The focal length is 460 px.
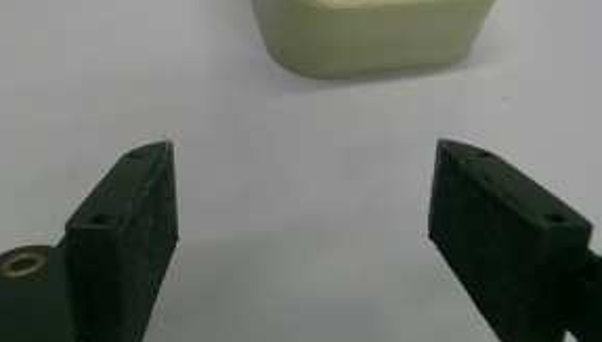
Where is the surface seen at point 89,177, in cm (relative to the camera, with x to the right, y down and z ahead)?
(-6.6, 0.2, 13.7)

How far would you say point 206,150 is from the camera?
14.8cm

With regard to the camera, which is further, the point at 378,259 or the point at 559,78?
the point at 559,78

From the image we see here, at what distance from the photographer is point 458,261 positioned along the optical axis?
0.094 m

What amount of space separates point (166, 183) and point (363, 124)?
3.51 inches

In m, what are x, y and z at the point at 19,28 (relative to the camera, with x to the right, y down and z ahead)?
(-0.109, -0.055, 0.164)

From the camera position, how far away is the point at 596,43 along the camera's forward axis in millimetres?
201

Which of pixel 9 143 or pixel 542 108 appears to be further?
pixel 542 108

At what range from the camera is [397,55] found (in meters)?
0.170

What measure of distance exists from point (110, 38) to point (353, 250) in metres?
0.119

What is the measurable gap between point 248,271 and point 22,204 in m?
0.070

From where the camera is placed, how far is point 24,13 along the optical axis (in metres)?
0.168

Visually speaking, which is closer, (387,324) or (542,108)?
(387,324)

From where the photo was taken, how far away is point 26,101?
0.147 m

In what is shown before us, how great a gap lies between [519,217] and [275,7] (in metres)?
0.114

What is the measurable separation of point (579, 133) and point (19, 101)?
199 mm

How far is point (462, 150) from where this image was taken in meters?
0.096

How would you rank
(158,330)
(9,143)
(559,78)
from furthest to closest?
(559,78) → (9,143) → (158,330)

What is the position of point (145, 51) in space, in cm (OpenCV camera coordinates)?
(-5.9, -4.5, 16.6)

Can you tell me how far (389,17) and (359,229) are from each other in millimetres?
72

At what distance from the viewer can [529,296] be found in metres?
0.074

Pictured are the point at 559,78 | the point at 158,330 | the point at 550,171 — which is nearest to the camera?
the point at 158,330

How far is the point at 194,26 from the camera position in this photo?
176mm
